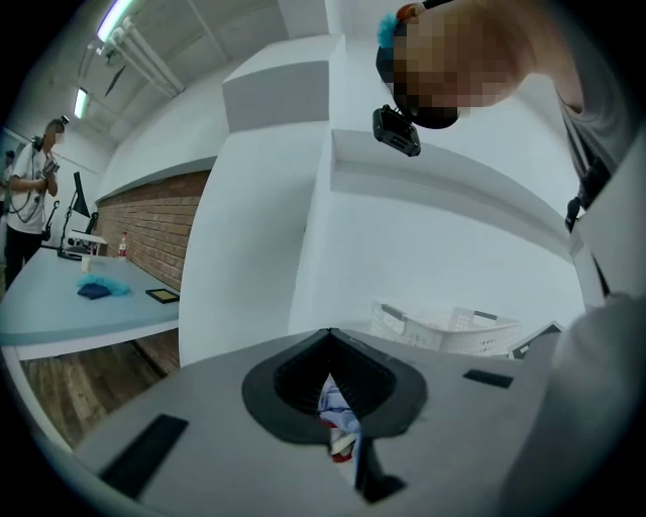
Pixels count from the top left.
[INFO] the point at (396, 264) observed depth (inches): 19.4
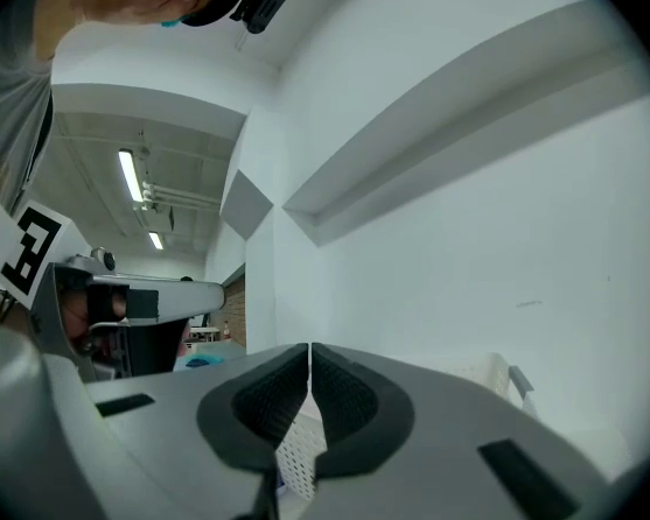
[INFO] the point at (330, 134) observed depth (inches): 17.3
